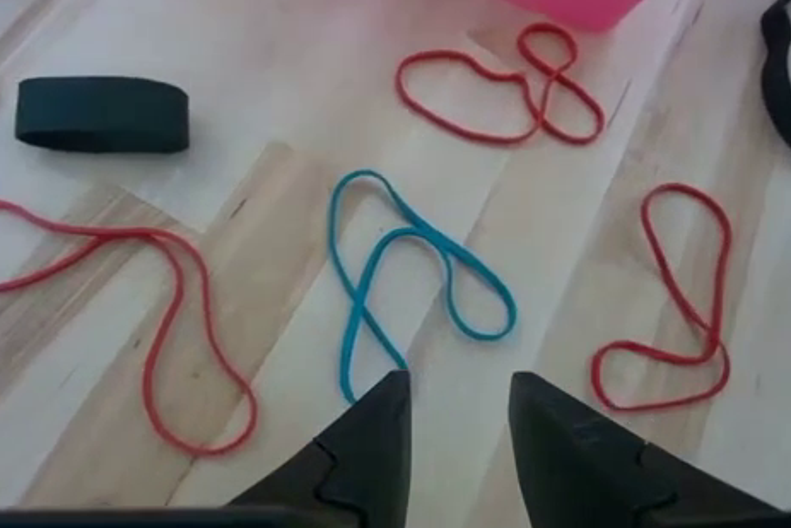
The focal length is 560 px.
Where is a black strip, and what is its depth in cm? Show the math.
Location: (91, 113)
Edge pixels: (102, 77), (102, 152)
Size in the image = 152 - 77 = 75 px
Physical size ≈ 2.6 cm
Depth = focal length · physical size / size in the image = 560 · 2.6 / 75 = 19.4 cm
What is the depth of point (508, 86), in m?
0.250
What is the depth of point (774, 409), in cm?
23.8
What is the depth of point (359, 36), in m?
0.239
